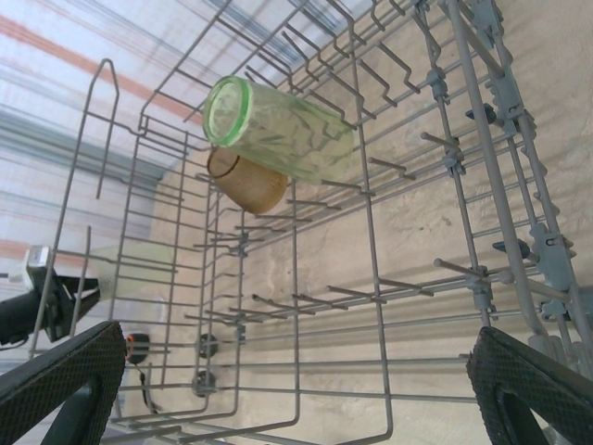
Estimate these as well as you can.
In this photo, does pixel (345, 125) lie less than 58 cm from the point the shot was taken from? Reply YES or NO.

YES

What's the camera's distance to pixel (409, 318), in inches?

The camera is 13.1 in from pixel (409, 318).

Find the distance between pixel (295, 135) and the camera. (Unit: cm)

Maybe 33.2 cm.

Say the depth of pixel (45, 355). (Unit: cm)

It's 7.4 cm away.

